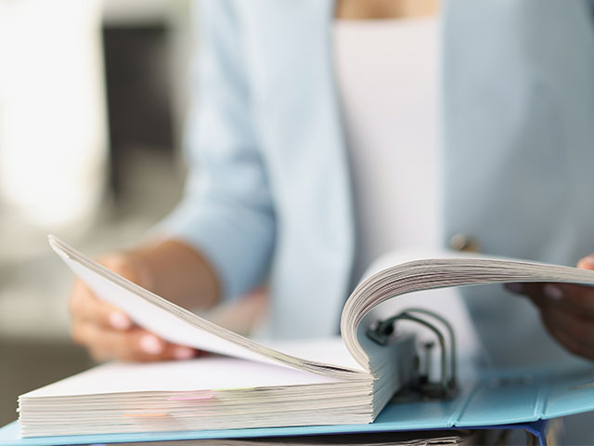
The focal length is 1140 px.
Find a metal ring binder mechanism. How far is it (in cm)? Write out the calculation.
Position in the image: (422, 376)
Endpoints: (400, 312), (445, 399)
Apparent size = sqrt((445 - 400)**2 + (399 - 312)**2) = 98 px
Actual size ~ 6.4 cm
Depth = focal length * actual size / apparent size = 1140 * 6.4 / 98 = 74.4 cm
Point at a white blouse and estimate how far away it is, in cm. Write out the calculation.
Position in the image: (391, 130)
Endpoints: (385, 20), (396, 247)
Apparent size = sqrt((396 - 385)**2 + (247 - 20)**2) = 227 px
Actual size ~ 19.5 cm
Depth = focal length * actual size / apparent size = 1140 * 19.5 / 227 = 97.9 cm
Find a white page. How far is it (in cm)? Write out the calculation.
Position in the image: (177, 376)
Endpoints: (21, 396), (336, 379)
Apparent size = sqrt((336 - 21)**2 + (396 - 379)**2) = 315 px
Actual size ~ 19.5 cm
Depth = focal length * actual size / apparent size = 1140 * 19.5 / 315 = 70.6 cm
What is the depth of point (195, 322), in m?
0.671
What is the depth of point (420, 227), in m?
0.988
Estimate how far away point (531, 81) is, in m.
0.899
